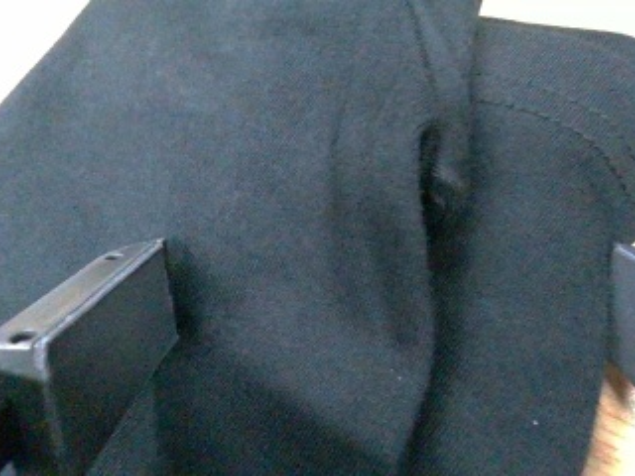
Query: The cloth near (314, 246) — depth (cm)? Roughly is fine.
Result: 8 cm
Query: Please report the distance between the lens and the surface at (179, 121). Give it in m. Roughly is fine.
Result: 0.10 m
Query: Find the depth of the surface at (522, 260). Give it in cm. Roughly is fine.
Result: 8 cm
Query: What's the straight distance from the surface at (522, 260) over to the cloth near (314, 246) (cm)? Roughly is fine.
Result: 4 cm
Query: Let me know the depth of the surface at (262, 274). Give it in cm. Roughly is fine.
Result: 9 cm
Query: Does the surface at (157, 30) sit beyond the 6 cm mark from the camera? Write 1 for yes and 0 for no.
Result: 1
